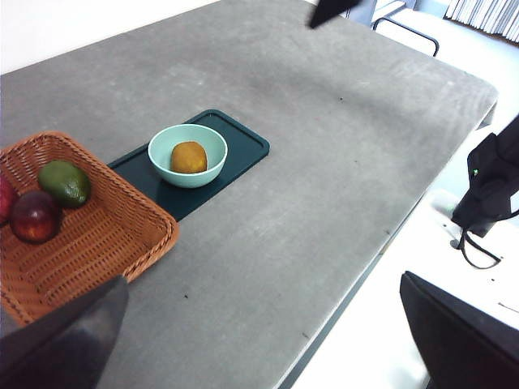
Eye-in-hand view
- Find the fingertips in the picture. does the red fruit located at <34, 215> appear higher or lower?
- higher
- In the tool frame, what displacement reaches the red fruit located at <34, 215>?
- left by 288 millimetres, down by 114 millimetres and forward by 316 millimetres
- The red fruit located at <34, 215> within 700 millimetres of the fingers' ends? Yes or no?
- yes
